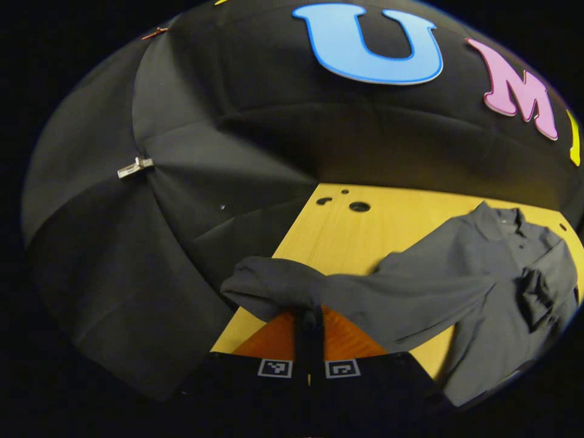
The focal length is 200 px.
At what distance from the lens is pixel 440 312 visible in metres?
0.17

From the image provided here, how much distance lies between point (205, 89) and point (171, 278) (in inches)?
23.29

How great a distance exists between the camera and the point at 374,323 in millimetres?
179

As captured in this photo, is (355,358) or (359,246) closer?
(355,358)

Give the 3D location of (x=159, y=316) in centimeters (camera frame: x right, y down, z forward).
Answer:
(-38.9, 30.8, 39.3)

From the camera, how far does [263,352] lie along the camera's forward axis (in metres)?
0.08

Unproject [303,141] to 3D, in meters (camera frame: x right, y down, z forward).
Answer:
(0.025, -0.223, 0.456)

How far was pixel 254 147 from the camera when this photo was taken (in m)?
0.49

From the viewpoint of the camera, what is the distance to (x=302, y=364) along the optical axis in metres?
0.07

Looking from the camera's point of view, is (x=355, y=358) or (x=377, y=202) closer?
(x=355, y=358)

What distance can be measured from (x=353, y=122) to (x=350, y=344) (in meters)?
0.45

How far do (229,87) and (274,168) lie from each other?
11.49 inches

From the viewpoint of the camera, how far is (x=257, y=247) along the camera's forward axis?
628 millimetres

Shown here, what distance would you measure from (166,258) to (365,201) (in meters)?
0.56

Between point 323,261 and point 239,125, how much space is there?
0.43 meters

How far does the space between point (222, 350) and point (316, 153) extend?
1.669 feet

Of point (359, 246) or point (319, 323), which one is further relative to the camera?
point (359, 246)

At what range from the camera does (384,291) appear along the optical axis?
0.22 meters

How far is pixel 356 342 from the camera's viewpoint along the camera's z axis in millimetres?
82

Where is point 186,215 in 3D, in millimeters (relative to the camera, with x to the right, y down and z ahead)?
(-298, -12, 491)

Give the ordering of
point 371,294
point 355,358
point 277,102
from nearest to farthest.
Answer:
1. point 355,358
2. point 371,294
3. point 277,102

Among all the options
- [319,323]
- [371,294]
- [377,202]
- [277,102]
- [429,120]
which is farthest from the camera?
[377,202]

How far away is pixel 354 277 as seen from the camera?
24.0cm
